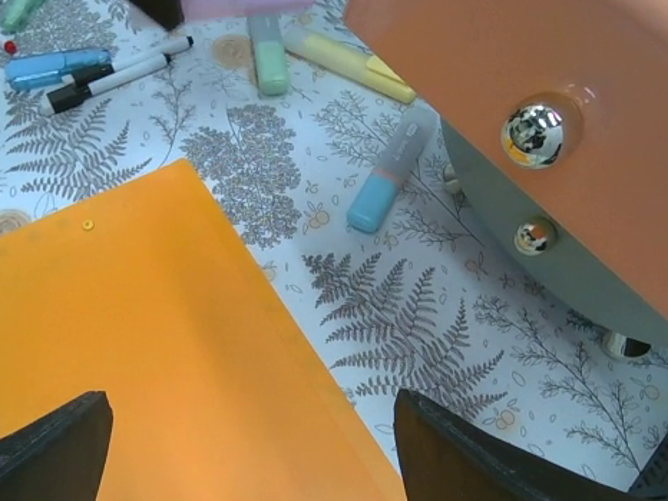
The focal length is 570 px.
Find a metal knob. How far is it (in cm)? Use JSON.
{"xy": [533, 129], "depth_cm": 17.0}
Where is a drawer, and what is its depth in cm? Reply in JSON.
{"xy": [617, 55], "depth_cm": 15.0}
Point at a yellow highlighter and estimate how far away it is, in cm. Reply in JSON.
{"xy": [327, 53], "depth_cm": 44.7}
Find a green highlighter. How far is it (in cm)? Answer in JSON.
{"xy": [273, 75], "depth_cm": 43.2}
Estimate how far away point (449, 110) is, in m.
0.22
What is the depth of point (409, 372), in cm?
35.6
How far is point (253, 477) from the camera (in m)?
0.33
